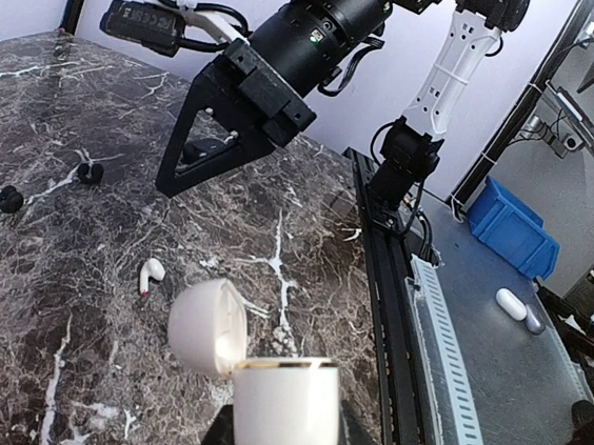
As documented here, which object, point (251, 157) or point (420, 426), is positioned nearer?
point (251, 157)

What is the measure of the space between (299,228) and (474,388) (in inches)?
10.70

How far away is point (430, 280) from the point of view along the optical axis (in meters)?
0.474

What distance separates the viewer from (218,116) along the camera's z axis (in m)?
0.211

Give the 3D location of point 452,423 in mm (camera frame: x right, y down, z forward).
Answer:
(147, 185, 279)

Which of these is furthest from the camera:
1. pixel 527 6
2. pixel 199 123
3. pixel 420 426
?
pixel 199 123

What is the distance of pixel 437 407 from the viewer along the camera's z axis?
28.9 centimetres

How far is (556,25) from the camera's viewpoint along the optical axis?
1.913 feet

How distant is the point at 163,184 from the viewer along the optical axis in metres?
0.229

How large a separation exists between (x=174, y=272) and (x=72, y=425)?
14.7cm

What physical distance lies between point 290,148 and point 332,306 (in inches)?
13.48

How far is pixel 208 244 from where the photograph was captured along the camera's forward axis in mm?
323

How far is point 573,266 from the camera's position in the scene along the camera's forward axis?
1.128 metres

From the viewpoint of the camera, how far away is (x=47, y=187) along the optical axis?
26.8 centimetres

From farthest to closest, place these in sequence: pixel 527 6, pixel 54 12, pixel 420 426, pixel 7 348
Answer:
pixel 54 12
pixel 527 6
pixel 420 426
pixel 7 348

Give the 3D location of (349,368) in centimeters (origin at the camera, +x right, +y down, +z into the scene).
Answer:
(4.5, 12.2, 28.5)

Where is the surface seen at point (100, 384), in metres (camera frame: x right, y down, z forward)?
(-0.114, 0.096, 0.176)

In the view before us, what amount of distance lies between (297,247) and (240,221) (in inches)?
2.64

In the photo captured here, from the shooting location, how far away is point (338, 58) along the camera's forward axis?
218 mm

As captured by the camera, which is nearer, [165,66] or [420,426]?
[420,426]

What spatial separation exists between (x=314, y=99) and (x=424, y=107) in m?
0.322

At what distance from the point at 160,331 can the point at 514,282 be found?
702 mm

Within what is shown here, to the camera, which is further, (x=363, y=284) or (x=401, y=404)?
(x=363, y=284)
